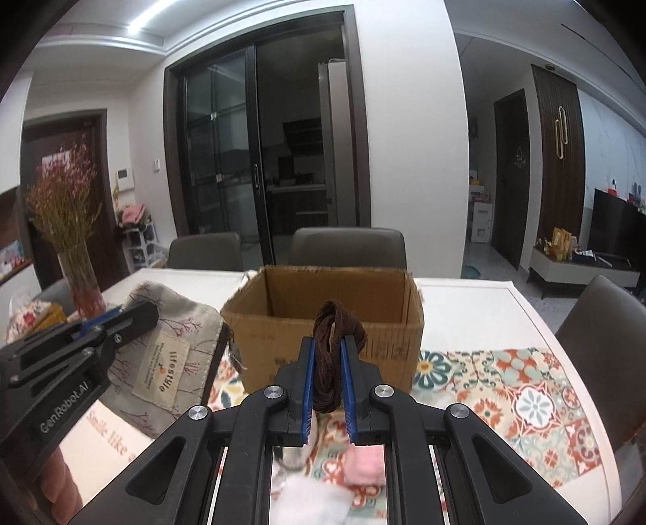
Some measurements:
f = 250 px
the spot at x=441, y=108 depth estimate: 105.0 centimeters
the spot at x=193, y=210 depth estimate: 181.0 centimeters
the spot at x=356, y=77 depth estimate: 108.2 centimeters
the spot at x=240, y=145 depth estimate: 150.5 centimeters
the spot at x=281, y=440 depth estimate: 6.1 centimeters
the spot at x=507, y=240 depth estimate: 253.4 centimeters
